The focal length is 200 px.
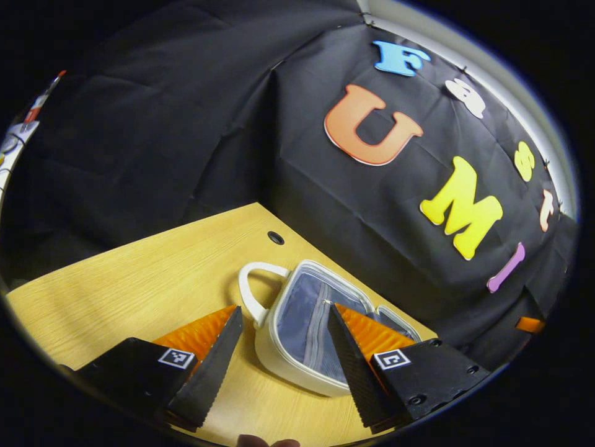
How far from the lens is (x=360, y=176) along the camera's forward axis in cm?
57.3

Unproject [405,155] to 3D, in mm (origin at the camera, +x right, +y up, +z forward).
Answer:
(346, 247, 527)

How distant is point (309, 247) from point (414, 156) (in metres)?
0.484

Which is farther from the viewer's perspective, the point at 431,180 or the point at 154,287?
the point at 431,180

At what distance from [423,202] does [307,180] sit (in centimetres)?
39.4

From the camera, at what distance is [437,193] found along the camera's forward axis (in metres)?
0.529

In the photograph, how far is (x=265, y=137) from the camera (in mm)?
564

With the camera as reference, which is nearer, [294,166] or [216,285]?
[216,285]

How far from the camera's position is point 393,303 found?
65.5 cm

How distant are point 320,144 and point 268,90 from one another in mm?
270

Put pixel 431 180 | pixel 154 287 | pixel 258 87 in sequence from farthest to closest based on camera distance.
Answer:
1. pixel 431 180
2. pixel 258 87
3. pixel 154 287

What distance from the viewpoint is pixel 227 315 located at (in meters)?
0.120

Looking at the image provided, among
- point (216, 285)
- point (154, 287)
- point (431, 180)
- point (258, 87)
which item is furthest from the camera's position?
point (431, 180)

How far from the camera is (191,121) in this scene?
0.379m

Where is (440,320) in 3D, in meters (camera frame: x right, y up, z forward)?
(0.674, -0.502, 0.620)

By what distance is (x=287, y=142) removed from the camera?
0.566 m

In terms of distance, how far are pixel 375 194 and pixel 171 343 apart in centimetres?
62.0

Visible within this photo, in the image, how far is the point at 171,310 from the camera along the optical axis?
15.0 cm

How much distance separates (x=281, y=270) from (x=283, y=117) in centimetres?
51.4

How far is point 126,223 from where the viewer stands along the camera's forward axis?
410mm

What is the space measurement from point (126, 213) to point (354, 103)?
2.586ft

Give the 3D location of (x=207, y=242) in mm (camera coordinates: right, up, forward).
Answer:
(-143, -34, 287)

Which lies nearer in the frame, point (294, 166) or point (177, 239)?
point (177, 239)
